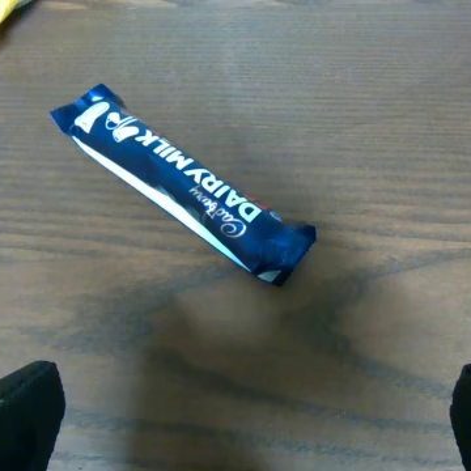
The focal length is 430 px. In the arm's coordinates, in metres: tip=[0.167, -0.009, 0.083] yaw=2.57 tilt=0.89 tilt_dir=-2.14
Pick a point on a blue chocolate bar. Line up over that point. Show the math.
Blue chocolate bar: at (267, 244)
Spot straight below the gripper: (250, 408)
Error right in the image: about 0.007 m
Error up in the image: about 0.067 m
Image right, in the arm's axes = (cos(yaw), sin(yaw)) = (cos(2.57), sin(2.57)) = (-0.841, 0.541)
Image up, in the arm's axes = (-sin(yaw), cos(yaw)) = (-0.541, -0.841)
Move = error right * image right + error up * image up = 0.007 * (-0.841, 0.541) + 0.067 * (-0.541, -0.841) = (-0.042, -0.053) m
Goal = tip + move = (0.167, -0.009) + (-0.042, -0.053) = (0.125, -0.062) m
Distance to move = sqrt((-0.042)^2 + (-0.053)^2) = 0.068 m
Lined up before the move (within 0.02 m)? 0.068 >= 0.02, so no
